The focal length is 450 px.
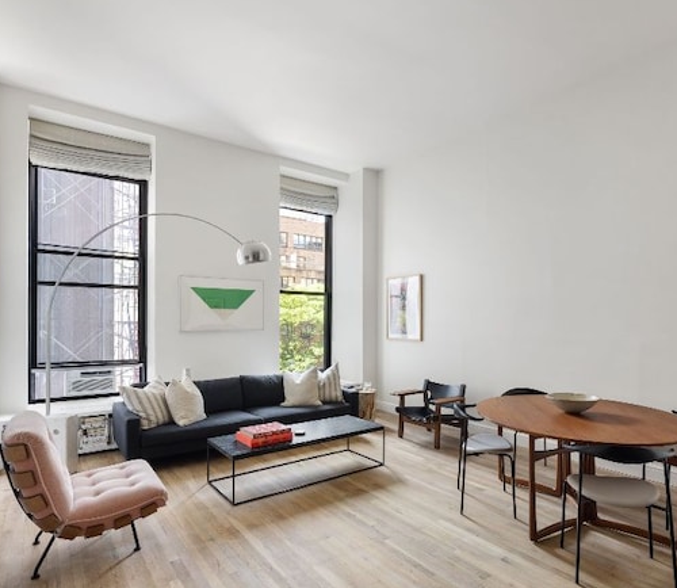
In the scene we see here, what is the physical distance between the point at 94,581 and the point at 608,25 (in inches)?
187

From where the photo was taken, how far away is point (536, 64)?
370 cm

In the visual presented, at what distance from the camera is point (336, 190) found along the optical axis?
6.70 meters

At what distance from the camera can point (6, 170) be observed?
4239 millimetres

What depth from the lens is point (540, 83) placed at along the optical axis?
4002 mm

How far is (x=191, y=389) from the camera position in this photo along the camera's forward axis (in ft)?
14.3

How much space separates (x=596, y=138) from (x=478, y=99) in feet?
3.69

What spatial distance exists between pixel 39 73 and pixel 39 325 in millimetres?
2277

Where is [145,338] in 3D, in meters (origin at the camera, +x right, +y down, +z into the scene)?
(-2.15, 0.51, 5.10)

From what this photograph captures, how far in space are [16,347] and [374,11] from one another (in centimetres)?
414

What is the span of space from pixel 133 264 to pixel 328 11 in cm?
336

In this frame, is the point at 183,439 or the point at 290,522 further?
the point at 183,439

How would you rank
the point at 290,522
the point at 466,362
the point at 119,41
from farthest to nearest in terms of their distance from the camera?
the point at 466,362 > the point at 119,41 > the point at 290,522

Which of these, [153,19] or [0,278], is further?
[0,278]

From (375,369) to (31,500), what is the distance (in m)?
4.50

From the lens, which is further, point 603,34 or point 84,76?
point 84,76

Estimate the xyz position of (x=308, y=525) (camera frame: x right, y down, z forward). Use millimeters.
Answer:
(-198, 1529, 2890)

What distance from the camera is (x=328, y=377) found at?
5209 millimetres

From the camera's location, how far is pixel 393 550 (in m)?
2.54

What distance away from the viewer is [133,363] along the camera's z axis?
197 inches

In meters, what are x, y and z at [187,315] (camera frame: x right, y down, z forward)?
(-1.69, 0.25, 5.11)

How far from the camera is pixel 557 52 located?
353 cm

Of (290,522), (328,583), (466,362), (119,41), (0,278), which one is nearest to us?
(328,583)
